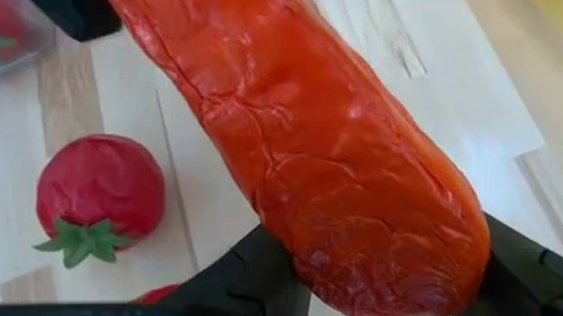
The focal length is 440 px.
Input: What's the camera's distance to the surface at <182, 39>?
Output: 6.5 cm
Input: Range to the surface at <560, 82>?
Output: 24.0 cm
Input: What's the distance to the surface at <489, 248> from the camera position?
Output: 7.2 cm
